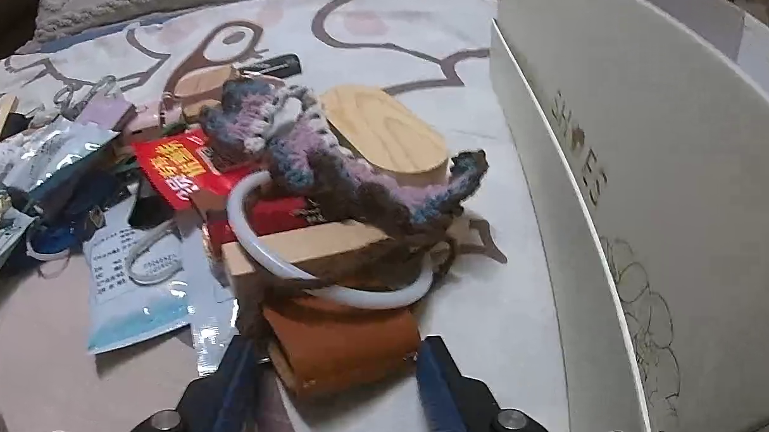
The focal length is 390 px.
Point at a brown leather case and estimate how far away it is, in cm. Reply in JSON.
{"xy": [329, 348], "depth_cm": 11.2}
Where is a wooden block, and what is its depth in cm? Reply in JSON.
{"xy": [371, 119], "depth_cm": 19.1}
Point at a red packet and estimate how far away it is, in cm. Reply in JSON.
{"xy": [181, 165], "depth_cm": 17.7}
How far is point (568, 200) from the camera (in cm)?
12.9
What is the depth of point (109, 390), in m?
0.13
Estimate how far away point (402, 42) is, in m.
0.31
